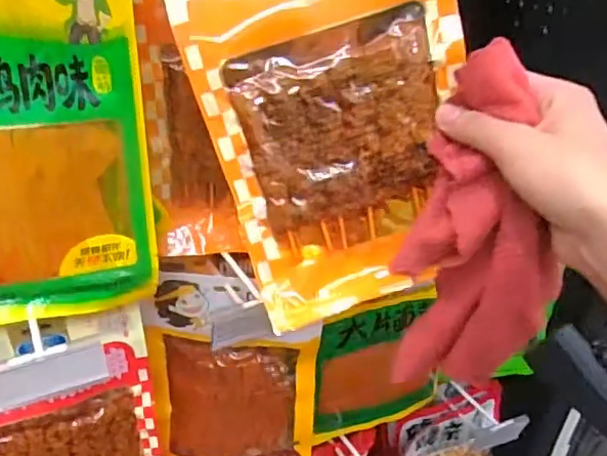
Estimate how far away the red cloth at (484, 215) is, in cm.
36.7
